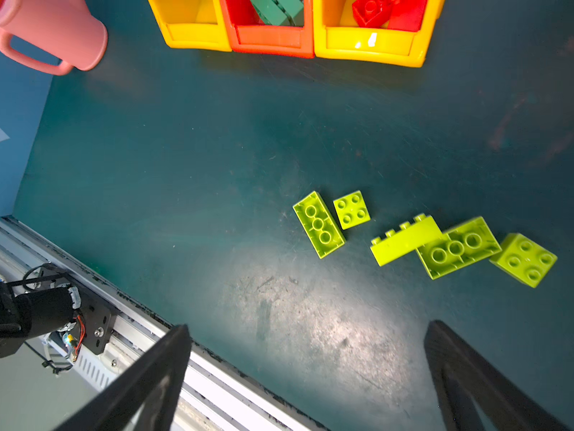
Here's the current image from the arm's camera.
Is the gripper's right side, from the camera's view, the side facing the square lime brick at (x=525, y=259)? yes
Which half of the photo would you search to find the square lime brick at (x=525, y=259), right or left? right
